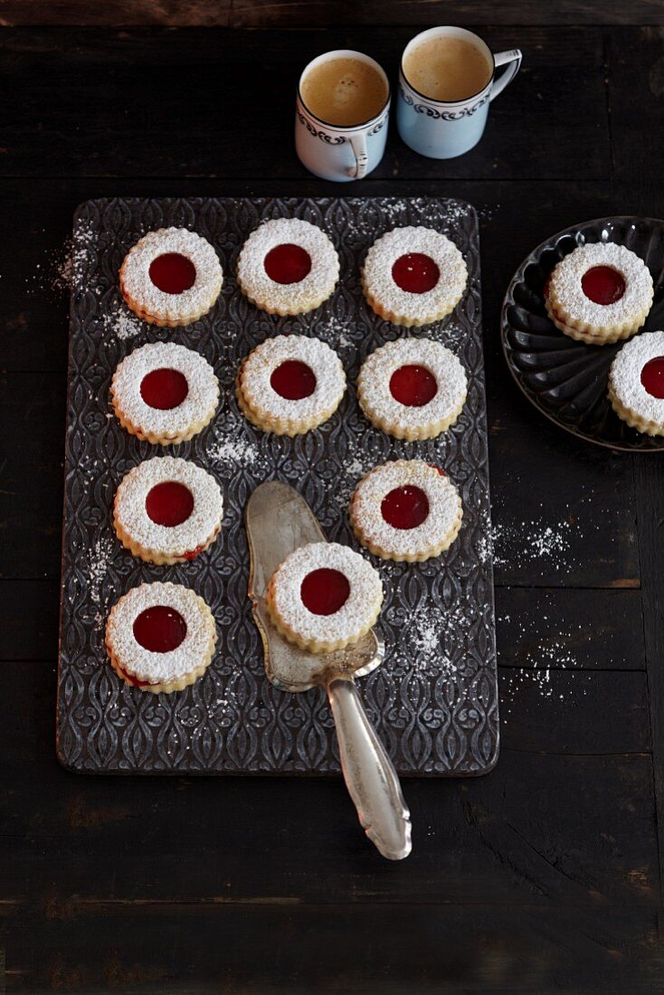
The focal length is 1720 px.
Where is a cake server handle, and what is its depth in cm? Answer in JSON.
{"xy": [368, 773], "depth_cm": 86.6}
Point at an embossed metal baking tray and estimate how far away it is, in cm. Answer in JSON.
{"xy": [319, 465], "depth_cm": 97.0}
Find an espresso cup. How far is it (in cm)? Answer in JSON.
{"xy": [340, 137], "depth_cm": 99.1}
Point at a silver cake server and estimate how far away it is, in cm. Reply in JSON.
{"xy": [327, 668], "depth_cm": 92.6}
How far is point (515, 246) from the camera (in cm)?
103.4
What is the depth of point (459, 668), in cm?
93.9
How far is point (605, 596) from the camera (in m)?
0.97
